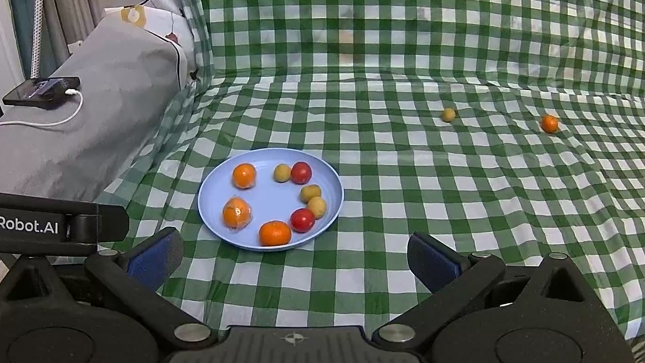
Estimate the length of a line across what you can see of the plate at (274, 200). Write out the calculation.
Actual size: about 19.6 cm
Opposite edges: (197, 199), (343, 199)
Size in pixels = 343 - 197 = 146 px
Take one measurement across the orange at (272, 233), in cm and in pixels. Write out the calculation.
Actual size: about 3.8 cm
Opposite edges: (259, 233), (291, 233)
Size in pixels = 291 - 259 = 32 px
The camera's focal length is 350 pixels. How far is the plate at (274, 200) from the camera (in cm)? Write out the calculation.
Distance = focal length * actual size / size in pixels = 350 * 19.6 / 146 = 47.0 cm
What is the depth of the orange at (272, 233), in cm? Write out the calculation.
Distance = focal length * actual size / size in pixels = 350 * 3.8 / 32 = 41.6 cm
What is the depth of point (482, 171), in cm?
50.3
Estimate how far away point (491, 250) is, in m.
0.38
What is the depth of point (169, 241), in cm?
11.6
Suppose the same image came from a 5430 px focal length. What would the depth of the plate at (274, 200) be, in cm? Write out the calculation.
Distance = focal length * actual size / size in pixels = 5430 * 19.6 / 146 = 729.0 cm
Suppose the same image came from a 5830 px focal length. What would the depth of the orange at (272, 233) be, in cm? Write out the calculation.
Distance = focal length * actual size / size in pixels = 5830 * 3.8 / 32 = 692.3 cm
